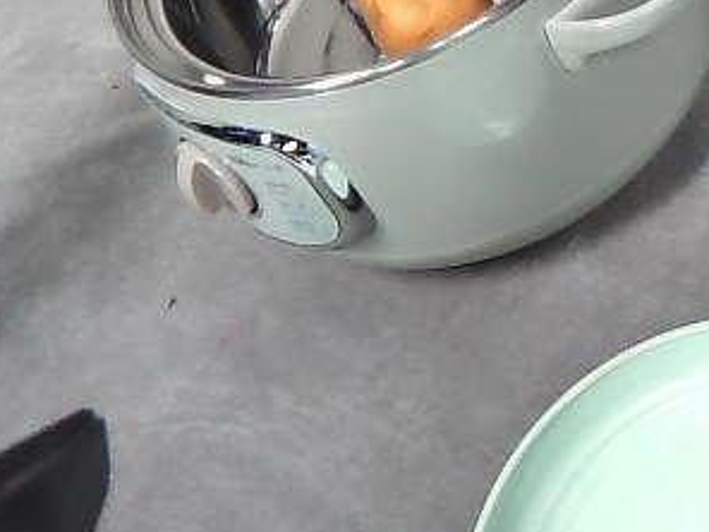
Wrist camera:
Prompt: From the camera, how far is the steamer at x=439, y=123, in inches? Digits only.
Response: 14.7

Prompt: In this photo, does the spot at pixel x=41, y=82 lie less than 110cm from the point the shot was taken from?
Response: yes

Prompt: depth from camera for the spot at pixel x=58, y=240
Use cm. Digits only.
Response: 60.0

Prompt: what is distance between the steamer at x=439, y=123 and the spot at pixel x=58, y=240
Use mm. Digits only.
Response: 293

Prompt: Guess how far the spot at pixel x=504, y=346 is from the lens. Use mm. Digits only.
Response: 441

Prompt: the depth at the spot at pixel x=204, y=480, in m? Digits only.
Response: 0.474

